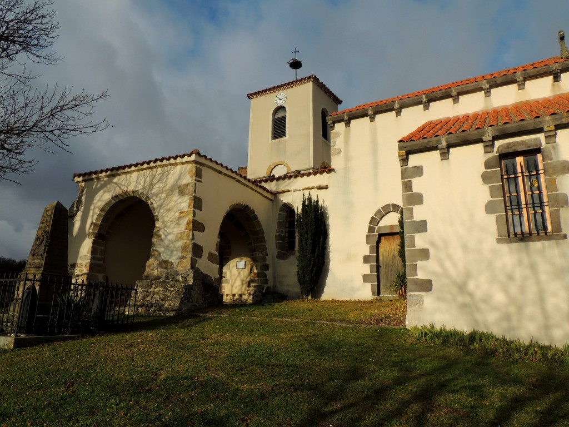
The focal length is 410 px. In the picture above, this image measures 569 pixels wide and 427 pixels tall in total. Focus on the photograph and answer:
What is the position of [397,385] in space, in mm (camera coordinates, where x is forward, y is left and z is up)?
(4559, -1241, -1897)

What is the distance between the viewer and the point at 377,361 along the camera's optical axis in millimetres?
5461

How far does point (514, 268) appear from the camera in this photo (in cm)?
671

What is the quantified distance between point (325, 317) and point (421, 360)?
11.8 feet

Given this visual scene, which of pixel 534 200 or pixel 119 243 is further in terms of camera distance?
pixel 119 243

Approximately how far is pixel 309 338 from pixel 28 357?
4.13 metres

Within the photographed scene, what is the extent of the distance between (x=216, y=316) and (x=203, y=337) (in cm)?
267

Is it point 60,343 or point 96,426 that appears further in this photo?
point 60,343

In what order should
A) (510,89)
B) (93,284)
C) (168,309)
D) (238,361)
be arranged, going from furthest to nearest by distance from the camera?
(510,89)
(168,309)
(93,284)
(238,361)

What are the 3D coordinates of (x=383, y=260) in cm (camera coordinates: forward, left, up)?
(1306, -313, -148)

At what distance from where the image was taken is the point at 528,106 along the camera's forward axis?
32.4ft

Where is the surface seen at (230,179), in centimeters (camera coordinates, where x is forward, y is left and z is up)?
(1290, 169, 105)

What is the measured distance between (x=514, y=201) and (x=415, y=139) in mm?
2096

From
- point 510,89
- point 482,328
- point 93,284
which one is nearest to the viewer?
point 482,328

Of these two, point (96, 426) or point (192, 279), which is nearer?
point (96, 426)

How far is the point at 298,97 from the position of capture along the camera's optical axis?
69.4 feet

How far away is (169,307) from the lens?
10.3 metres

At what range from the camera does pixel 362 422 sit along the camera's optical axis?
3701 millimetres

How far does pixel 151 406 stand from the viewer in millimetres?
3980

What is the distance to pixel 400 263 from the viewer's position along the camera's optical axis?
42.3 ft

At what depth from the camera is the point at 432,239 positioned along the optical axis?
7453 millimetres

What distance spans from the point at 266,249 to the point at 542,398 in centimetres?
1081

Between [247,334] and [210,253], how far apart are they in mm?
4703
